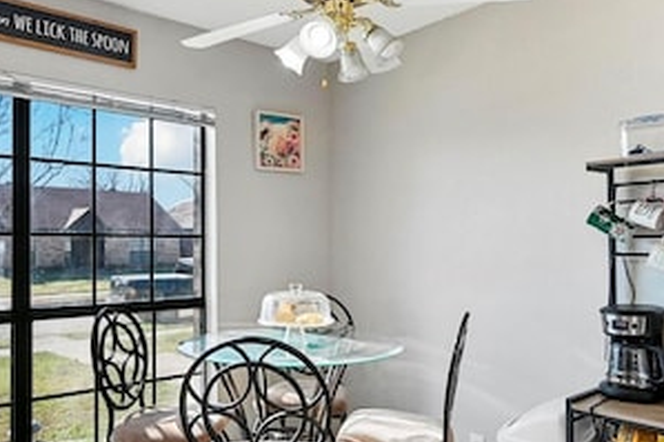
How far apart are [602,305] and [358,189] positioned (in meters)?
1.59

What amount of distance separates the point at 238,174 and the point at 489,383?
171 centimetres

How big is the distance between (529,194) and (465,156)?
42 centimetres

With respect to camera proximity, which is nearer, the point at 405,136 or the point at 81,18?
the point at 81,18

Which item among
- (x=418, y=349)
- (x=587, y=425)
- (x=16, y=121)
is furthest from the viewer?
(x=418, y=349)

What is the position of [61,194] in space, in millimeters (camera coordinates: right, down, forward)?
(-1293, -123, 2869)

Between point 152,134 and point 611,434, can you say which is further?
point 152,134

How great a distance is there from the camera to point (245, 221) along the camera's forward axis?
3.40 meters

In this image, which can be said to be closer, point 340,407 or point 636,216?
point 636,216

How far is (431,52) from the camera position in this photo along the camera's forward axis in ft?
10.6

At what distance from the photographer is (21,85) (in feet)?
8.65

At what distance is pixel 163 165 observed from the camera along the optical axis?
322 cm

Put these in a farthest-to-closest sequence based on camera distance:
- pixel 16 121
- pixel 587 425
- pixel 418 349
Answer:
pixel 418 349, pixel 16 121, pixel 587 425

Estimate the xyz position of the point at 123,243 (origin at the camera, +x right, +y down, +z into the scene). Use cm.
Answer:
(-106, 12, 305)

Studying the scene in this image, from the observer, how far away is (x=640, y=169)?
238 cm

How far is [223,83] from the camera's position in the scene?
3.35 metres

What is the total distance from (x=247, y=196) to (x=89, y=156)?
0.86 meters

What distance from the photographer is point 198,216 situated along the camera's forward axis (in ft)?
11.0

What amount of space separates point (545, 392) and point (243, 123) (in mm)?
2077

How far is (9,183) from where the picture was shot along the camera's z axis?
2.72 meters

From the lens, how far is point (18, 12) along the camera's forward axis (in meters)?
2.64

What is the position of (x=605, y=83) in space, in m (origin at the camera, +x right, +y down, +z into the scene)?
(1.11, -0.56, 2.53)

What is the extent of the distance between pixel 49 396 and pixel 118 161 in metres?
1.18
